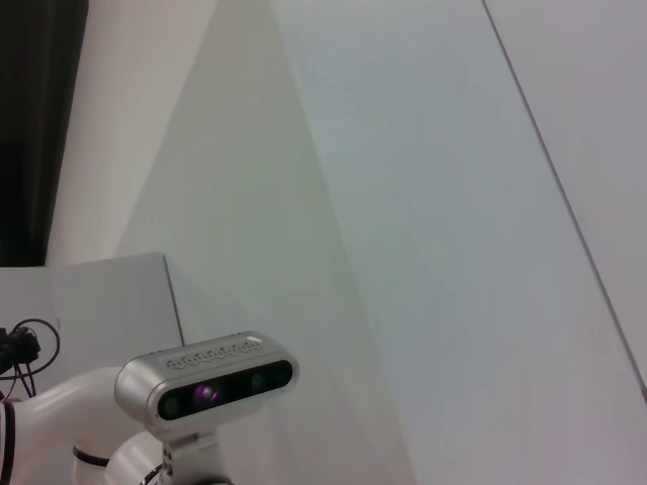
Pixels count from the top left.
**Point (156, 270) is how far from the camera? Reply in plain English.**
From where the picture was taken, point (156, 270) is about 181.5 centimeters away.

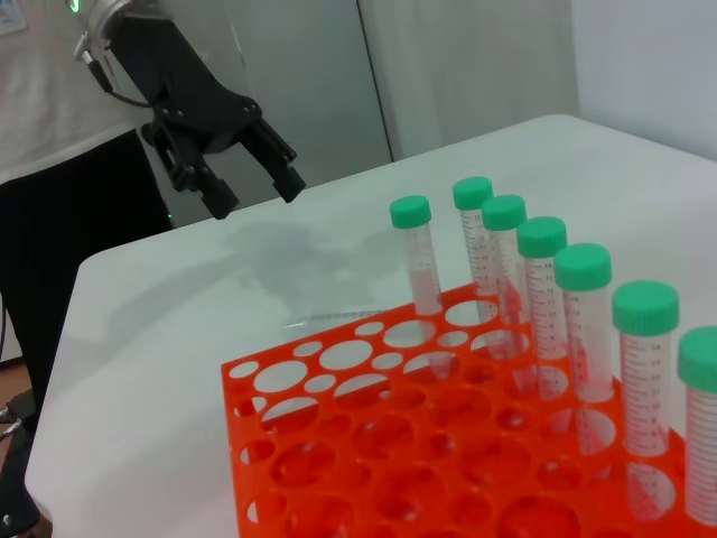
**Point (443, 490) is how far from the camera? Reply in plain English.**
From where the picture was taken, point (443, 490) is about 25.9 centimeters away.

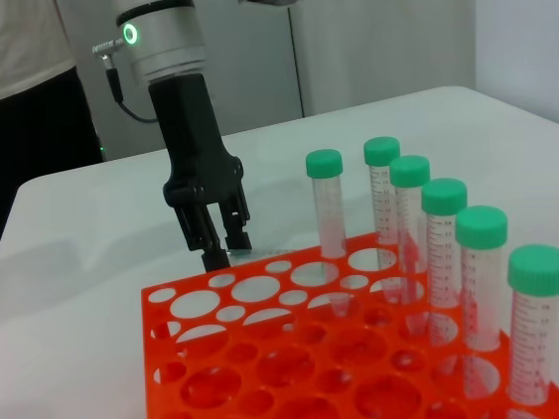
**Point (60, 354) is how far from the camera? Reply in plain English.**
From where the picture was taken, point (60, 354) is about 42.0 centimeters away.

